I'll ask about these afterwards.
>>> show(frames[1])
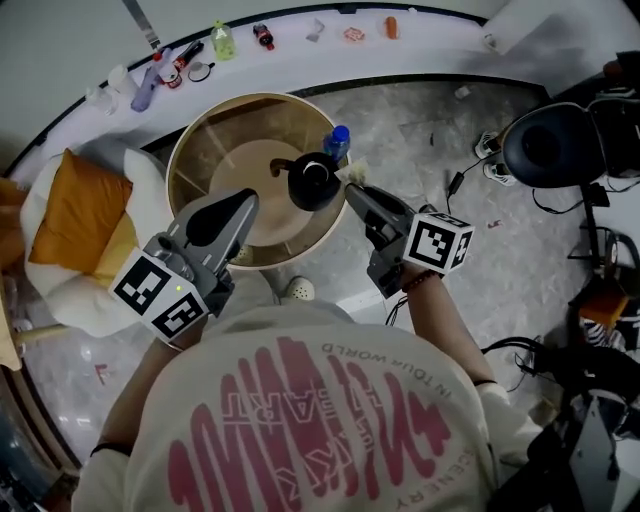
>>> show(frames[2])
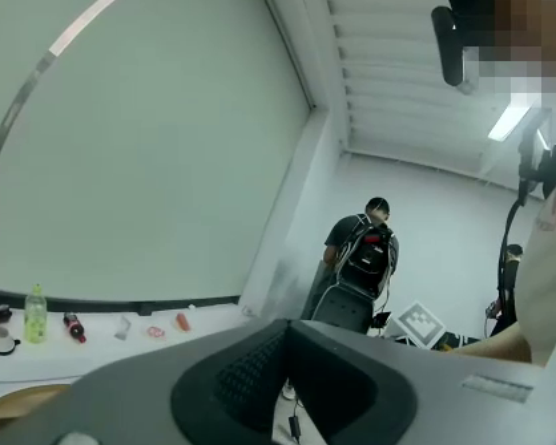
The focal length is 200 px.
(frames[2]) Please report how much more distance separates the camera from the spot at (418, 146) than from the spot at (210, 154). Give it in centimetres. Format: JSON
{"result_cm": 120}

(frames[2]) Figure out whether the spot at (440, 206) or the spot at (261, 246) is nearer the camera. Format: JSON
{"result": "spot at (261, 246)"}

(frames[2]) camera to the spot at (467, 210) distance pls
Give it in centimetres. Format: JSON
{"result_cm": 199}

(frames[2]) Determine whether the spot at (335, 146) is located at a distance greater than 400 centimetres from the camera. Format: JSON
{"result": false}

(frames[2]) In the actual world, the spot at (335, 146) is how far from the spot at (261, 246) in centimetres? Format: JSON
{"result_cm": 169}

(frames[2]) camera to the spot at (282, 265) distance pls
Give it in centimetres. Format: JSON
{"result_cm": 185}

